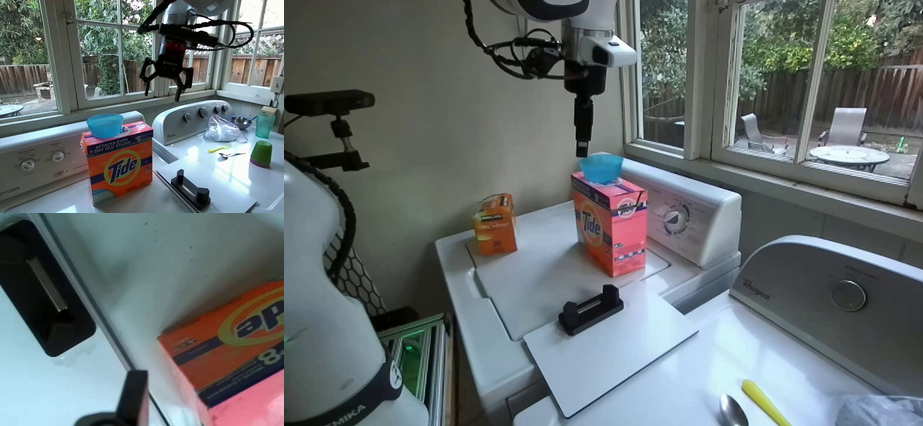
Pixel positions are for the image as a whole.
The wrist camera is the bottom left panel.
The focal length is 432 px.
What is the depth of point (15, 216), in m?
0.443
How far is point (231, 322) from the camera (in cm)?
44.0
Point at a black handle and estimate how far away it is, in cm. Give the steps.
Position in the image: (37, 289)
Edge pixels: (1, 231), (74, 346)
Size in the image = √((74 − 1)² + (346 − 231)²) = 136 px
Real size ≈ 13.5 cm
Depth = focal length × real size / size in the image = 432 × 13.5 / 136 = 42.9 cm
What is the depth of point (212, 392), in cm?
30.5
